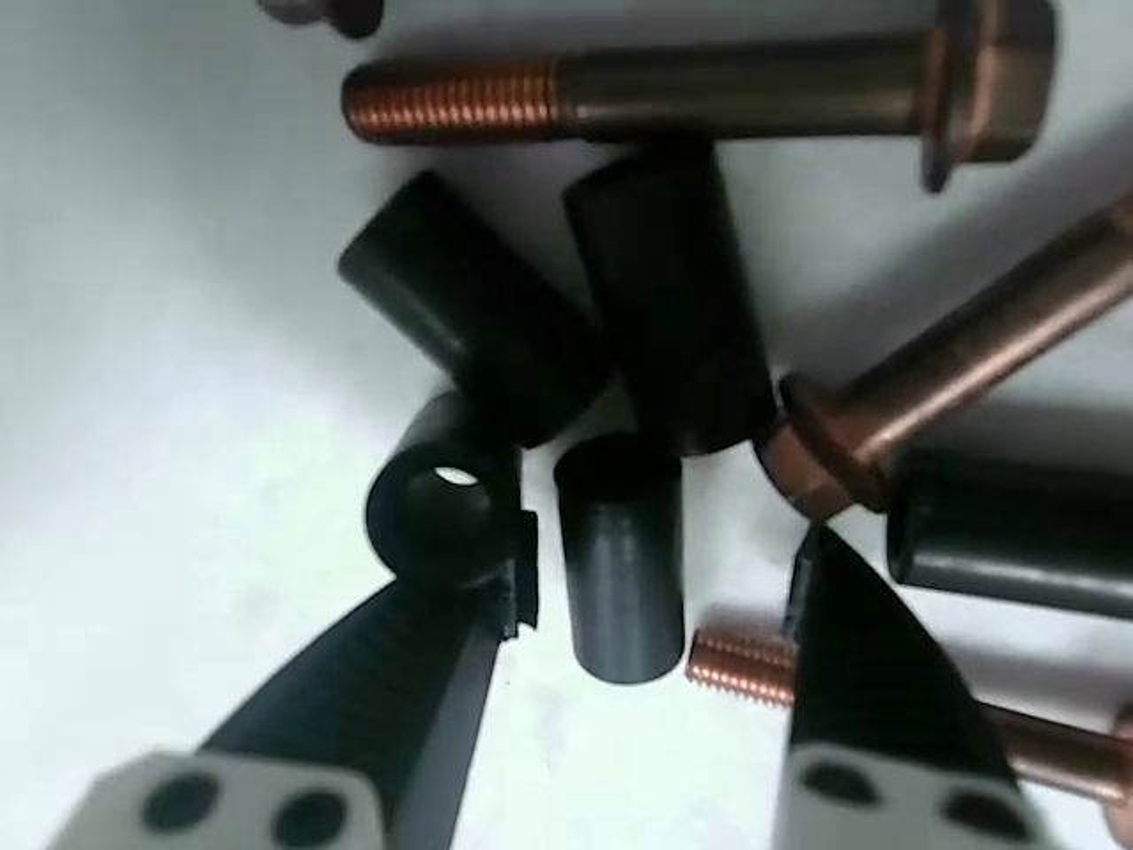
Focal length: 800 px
- Estimate the black sleeve's real width, not how big it looks in the image. [meters]
= 0.016
- What is the longest dimension of the black sleeve, in meters?
= 0.038
- What is the true 3D distance from the tabletop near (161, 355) to the black sleeve near (620, 558), in meters?
= 0.079
- Depth of the black sleeve from the viewer, in meters?
= 0.107
